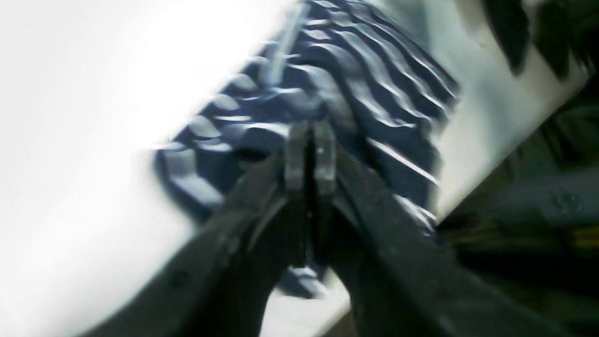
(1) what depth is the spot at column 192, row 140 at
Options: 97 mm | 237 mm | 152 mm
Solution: 237 mm
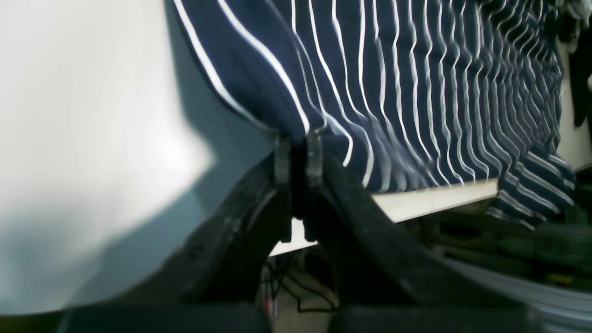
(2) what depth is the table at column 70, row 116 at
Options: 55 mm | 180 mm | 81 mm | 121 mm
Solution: 121 mm
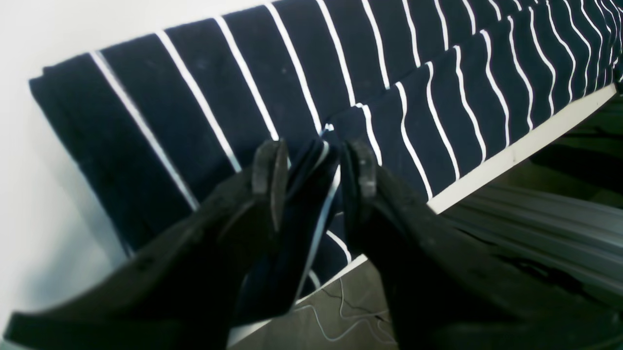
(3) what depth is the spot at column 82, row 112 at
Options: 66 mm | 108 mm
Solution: 108 mm
